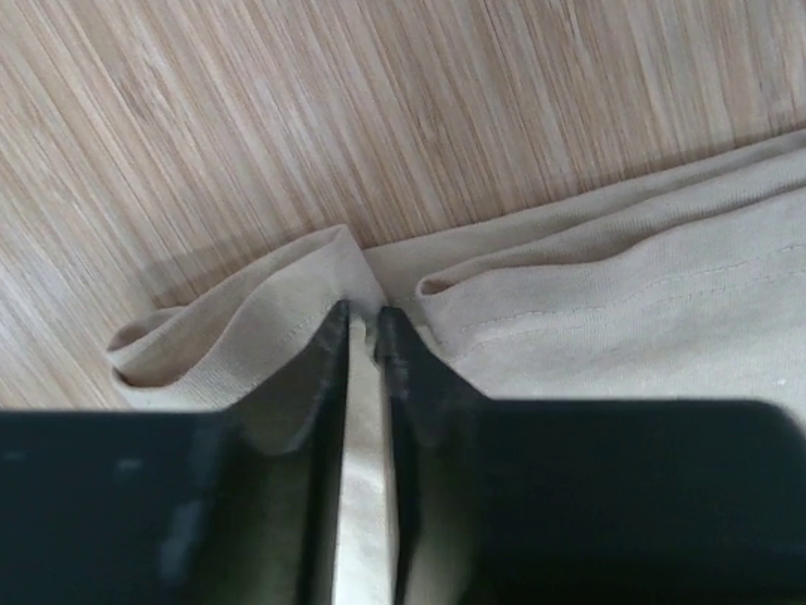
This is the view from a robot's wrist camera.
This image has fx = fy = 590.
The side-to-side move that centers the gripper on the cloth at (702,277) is 3.1 in to the right.
